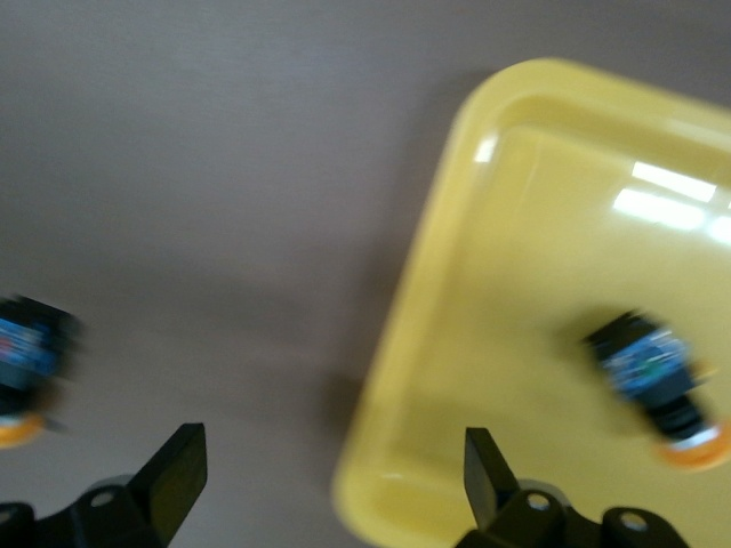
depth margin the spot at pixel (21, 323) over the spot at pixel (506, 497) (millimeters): 125
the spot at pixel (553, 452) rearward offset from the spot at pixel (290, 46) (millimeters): 39
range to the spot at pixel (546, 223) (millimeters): 232
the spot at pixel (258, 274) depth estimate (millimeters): 249
